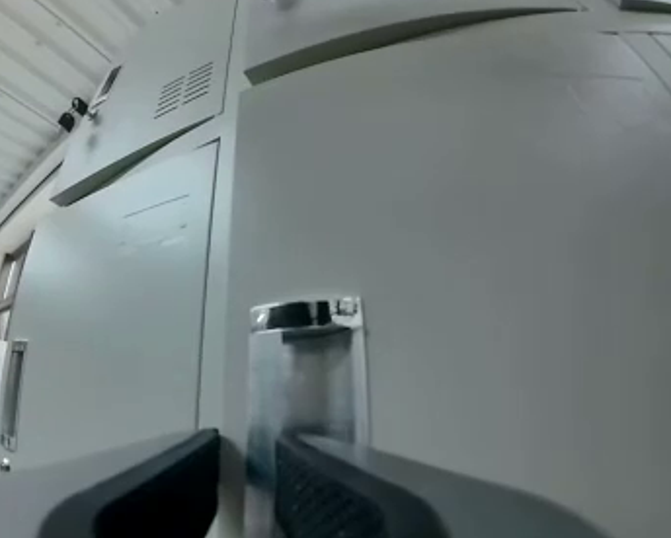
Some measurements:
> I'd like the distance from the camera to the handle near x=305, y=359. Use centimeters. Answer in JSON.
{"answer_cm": 11.3}
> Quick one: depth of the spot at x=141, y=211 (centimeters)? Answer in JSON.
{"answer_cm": 19.5}
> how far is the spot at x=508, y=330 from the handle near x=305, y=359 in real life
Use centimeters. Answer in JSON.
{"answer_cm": 8.5}
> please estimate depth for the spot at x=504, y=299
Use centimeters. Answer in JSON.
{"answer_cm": 12.3}
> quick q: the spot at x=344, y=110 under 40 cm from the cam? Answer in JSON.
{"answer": true}
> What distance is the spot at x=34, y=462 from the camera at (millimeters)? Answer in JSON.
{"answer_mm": 127}
